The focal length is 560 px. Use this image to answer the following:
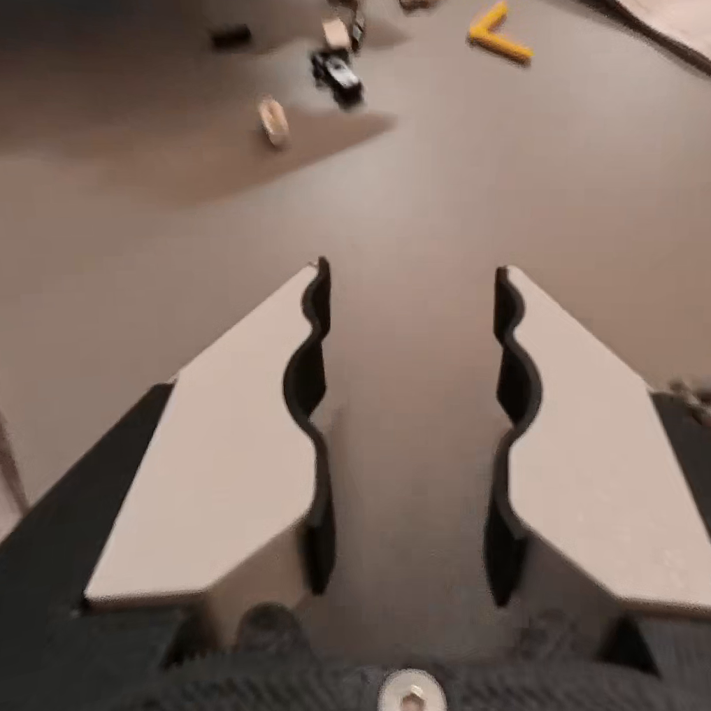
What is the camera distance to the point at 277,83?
0.22m

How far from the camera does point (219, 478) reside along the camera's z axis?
80 mm

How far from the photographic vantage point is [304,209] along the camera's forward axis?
20.3cm

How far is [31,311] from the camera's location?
19.7 centimetres

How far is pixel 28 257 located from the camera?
8.03 inches

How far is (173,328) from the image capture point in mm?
192

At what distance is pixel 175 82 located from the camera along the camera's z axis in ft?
0.74
